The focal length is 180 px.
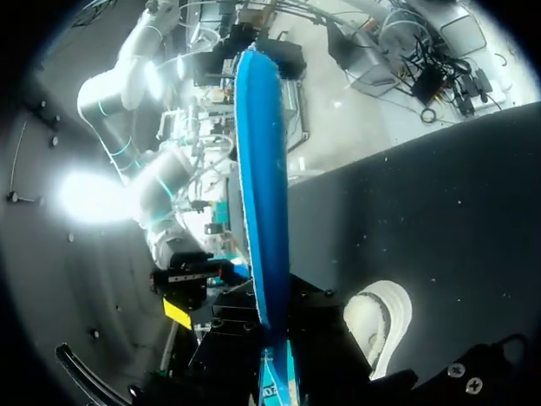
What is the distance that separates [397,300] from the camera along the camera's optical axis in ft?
0.448

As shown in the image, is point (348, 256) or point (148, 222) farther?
point (148, 222)

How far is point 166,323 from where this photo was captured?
3.833 m

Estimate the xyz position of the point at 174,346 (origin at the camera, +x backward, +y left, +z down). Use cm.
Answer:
(-333.0, 268.0, 387.2)

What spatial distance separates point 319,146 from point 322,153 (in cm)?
7.8

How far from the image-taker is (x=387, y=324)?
12.2cm

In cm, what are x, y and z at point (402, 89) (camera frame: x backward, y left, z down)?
(-58.8, -63.4, -56.2)

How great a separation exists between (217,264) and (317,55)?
193.7 centimetres

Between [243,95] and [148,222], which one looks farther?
[148,222]

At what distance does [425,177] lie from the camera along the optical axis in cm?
12.7

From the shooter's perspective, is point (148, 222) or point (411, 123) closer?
point (148, 222)

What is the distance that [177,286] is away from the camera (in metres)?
0.218

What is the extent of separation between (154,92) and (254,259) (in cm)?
592.7

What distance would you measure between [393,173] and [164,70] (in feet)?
20.696

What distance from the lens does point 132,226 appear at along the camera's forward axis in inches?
146.74

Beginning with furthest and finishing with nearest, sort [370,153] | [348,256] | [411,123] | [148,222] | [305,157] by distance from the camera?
1. [305,157]
2. [370,153]
3. [411,123]
4. [148,222]
5. [348,256]

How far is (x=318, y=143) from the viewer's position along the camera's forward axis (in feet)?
5.072

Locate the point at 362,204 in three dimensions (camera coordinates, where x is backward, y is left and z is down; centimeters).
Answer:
(-21.7, -11.9, 0.1)

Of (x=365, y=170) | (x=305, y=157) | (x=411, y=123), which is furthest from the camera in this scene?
(x=305, y=157)

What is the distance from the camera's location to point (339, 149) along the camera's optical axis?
1281 mm

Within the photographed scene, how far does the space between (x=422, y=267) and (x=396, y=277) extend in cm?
3.9

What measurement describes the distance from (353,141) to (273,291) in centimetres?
128.1

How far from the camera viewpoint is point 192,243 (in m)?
0.298
